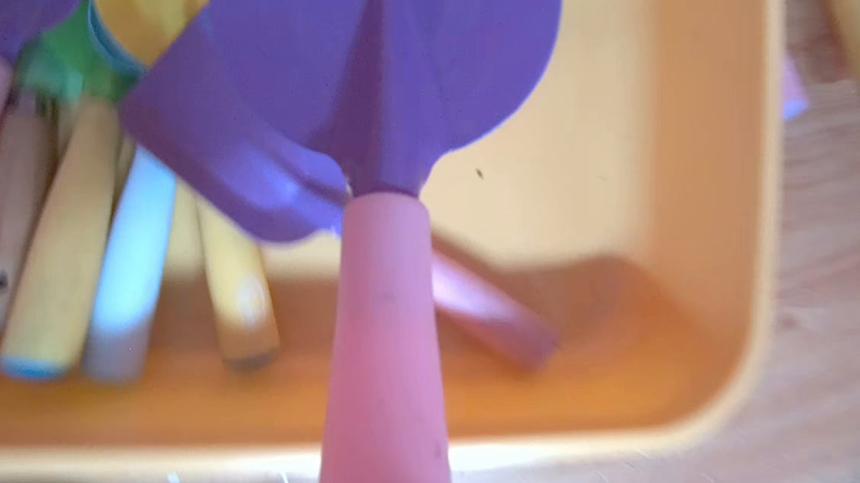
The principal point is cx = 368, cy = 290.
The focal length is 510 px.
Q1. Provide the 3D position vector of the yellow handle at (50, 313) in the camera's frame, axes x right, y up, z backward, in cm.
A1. (-11.5, -1.1, -17.8)

